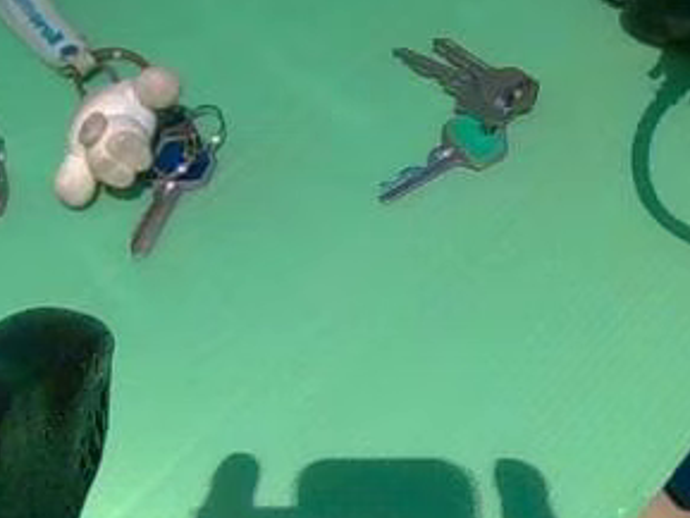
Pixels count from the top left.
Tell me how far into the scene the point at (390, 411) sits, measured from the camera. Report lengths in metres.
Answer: 0.291
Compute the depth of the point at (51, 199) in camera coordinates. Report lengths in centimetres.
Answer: 32.8
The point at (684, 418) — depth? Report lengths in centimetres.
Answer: 28.9
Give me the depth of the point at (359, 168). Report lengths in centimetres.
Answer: 33.3
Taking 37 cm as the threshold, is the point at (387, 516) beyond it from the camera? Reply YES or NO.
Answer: NO
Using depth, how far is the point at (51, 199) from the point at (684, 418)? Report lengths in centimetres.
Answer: 21.6
